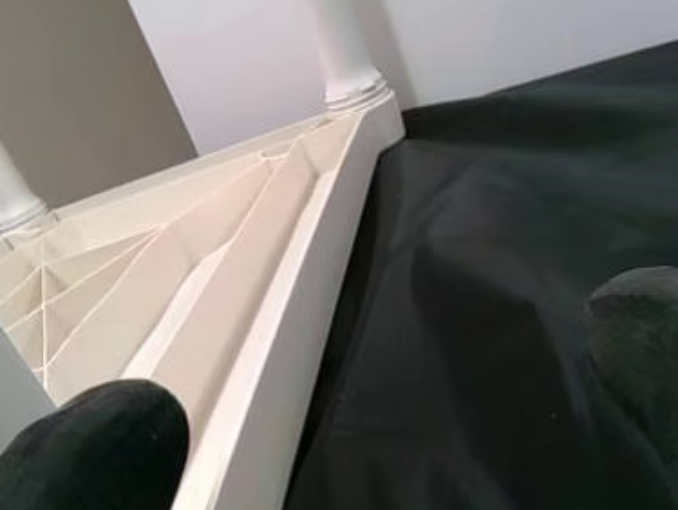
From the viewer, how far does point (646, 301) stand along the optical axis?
0.09 m

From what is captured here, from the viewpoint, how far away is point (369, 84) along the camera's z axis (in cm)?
57.7

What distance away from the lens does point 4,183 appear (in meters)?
0.70

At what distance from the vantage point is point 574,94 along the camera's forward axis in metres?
0.48

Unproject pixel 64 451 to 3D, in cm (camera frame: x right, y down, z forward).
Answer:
(-2.9, 2.1, 7.6)

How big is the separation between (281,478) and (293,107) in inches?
17.00

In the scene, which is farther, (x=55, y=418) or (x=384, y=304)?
(x=384, y=304)

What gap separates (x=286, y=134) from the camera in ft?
1.95

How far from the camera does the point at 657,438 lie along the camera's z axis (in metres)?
0.09

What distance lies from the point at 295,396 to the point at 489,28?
0.37 m

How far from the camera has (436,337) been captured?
12.16 inches

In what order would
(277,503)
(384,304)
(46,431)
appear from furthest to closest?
(384,304) > (277,503) > (46,431)

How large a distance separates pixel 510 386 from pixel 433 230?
0.14 m

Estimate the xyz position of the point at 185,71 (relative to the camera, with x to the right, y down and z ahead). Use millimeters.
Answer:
(-138, -163, 664)

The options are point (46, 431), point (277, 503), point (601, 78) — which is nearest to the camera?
point (46, 431)

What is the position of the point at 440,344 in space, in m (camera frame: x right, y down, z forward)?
(0.042, 0.037, 0.303)

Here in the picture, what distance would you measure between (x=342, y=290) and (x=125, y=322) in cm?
12.4

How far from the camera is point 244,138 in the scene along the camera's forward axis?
0.67 m

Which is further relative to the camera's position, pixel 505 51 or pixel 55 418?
pixel 505 51

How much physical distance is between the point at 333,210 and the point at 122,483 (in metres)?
0.35

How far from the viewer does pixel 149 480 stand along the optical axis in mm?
87

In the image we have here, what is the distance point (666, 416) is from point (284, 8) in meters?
0.57
